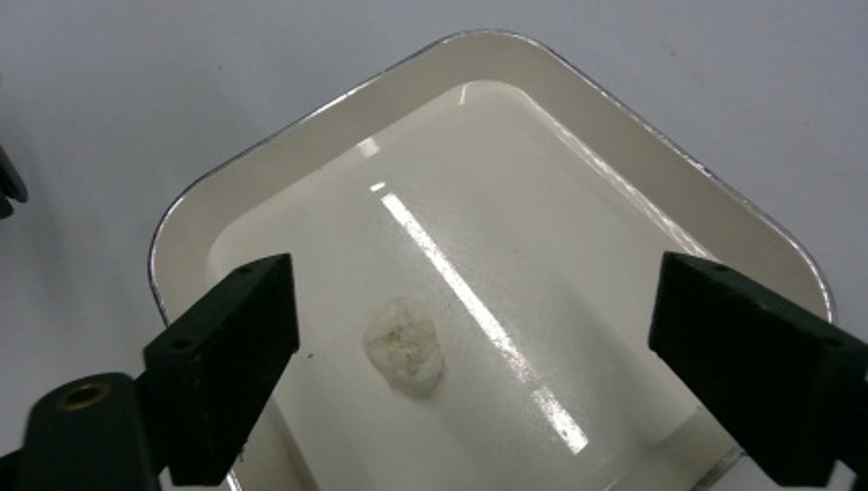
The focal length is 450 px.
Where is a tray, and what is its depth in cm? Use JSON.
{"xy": [473, 191], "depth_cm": 15.3}
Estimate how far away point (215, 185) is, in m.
0.148
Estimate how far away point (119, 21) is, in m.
0.223
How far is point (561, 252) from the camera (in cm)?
13.9
